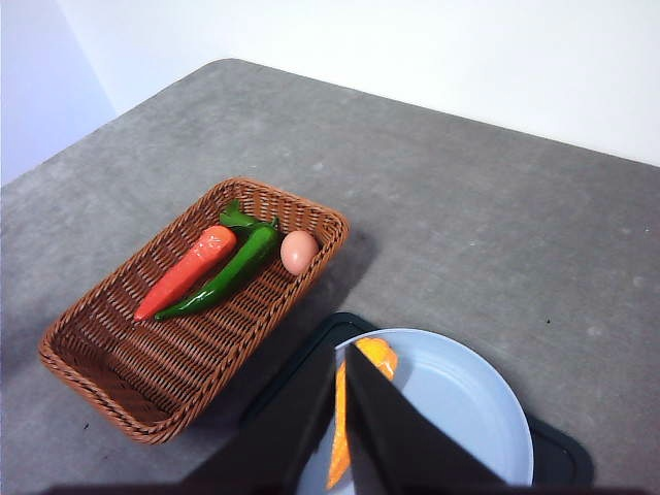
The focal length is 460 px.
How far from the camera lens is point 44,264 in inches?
24.26

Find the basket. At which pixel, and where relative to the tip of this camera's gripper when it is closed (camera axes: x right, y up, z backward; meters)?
[125,383], offset (-0.210, -0.105, -0.337)

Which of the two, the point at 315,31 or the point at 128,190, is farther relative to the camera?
the point at 315,31

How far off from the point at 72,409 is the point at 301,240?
11.19 inches

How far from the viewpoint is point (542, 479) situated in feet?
1.200

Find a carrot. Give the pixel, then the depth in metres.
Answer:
[187,272], 0.517 metres

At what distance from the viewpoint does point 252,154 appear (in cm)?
73.6

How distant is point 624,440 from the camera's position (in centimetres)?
38.1

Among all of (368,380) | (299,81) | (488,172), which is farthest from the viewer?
(299,81)

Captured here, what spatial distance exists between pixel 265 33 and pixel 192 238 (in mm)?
513

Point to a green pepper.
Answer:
(228,272)

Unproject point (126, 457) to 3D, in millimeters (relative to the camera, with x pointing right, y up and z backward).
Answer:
(-192, -192, -424)

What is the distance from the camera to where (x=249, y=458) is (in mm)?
71

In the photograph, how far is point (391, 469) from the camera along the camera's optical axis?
67 mm

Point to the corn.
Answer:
[376, 359]

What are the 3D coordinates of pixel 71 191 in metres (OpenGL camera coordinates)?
(-0.414, 0.085, -0.727)

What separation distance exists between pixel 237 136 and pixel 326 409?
735mm

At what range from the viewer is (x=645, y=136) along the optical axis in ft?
1.916

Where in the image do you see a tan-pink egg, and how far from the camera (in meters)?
(300, 251), 0.504 meters

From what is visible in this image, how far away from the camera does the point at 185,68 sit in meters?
1.109

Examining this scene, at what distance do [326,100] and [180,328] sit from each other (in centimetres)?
49.5

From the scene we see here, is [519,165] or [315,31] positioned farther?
[315,31]

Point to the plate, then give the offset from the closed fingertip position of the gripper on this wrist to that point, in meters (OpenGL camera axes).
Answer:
(454,403), offset (0.101, -0.109, -0.286)
